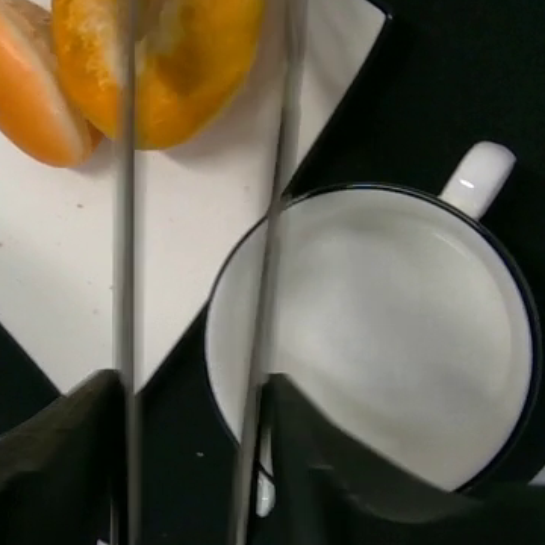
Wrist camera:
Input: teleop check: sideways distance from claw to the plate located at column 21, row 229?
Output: 9.1 centimeters to the left
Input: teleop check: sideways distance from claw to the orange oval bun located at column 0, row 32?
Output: 8.1 centimeters to the left
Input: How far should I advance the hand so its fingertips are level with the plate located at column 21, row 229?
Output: around 13.9 centimeters
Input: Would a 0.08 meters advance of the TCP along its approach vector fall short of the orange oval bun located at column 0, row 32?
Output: yes
